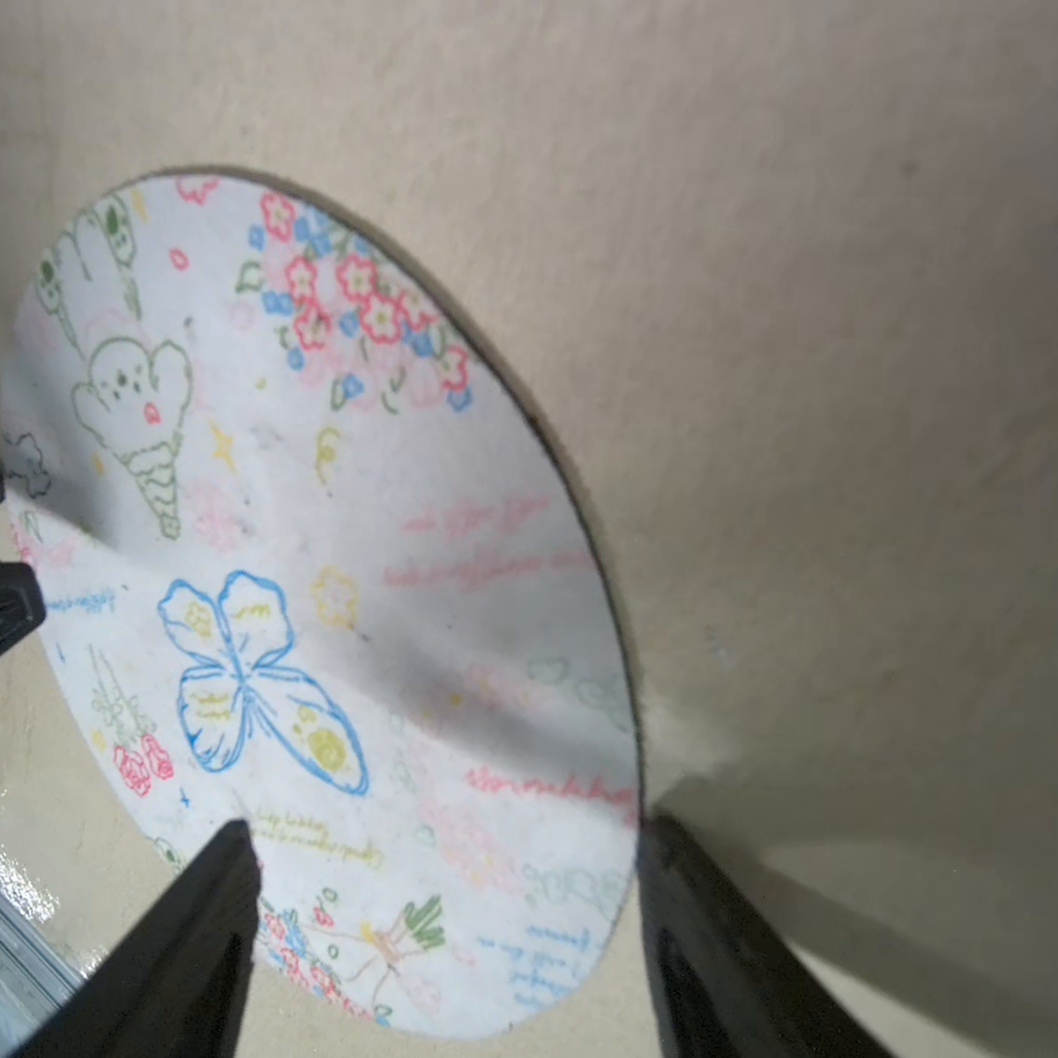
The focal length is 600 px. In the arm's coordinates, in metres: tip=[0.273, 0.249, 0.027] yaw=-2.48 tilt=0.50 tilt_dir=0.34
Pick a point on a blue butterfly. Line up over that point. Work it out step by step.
Blue butterfly: pixel (239, 692)
Spot straight below the gripper: (497, 789)
Offset right in the picture ≈ -0.065 m
Offset up in the picture ≈ -0.001 m
Picture right, in the arm's axes = (cos(yaw), sin(yaw)) = (cos(-2.48), sin(-2.48)) = (-0.789, -0.614)
Picture up, in the arm's axes = (-sin(yaw), cos(yaw)) = (0.614, -0.789)
Move = offset right × picture right + offset up × picture up = -0.065 × (-0.789, -0.614) + (-0.001) × (0.614, -0.789) = (0.051, 0.041) m
Goal = tip + move = (0.273, 0.249) + (0.051, 0.041) = (0.324, 0.290) m
Length of the move = √(0.051² + 0.041²) = 0.065 m
Lined up before the move (within 0.02 m)? 0.065 ≥ 0.02, so no
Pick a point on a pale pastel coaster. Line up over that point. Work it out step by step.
Pale pastel coaster: pixel (332, 637)
Spot straight below the gripper: (497, 789)
Offset right in the picture ≈ -0.036 m
Offset up in the picture ≈ 0.020 m
Picture right, in the arm's axes = (cos(yaw), sin(yaw)) = (cos(-2.48), sin(-2.48)) = (-0.789, -0.614)
Picture up, in the arm's axes = (-sin(yaw), cos(yaw)) = (0.614, -0.789)
Move = offset right × picture right + offset up × picture up = -0.036 × (-0.789, -0.614) + 0.020 × (0.614, -0.789) = (0.041, 0.006) m
Goal = tip + move = (0.273, 0.249) + (0.041, 0.006) = (0.314, 0.255) m
Length of the move = √(0.041² + 0.006²) = 0.041 m
Lined up before the move (within 0.02 m)? 0.041 ≥ 0.02, so no
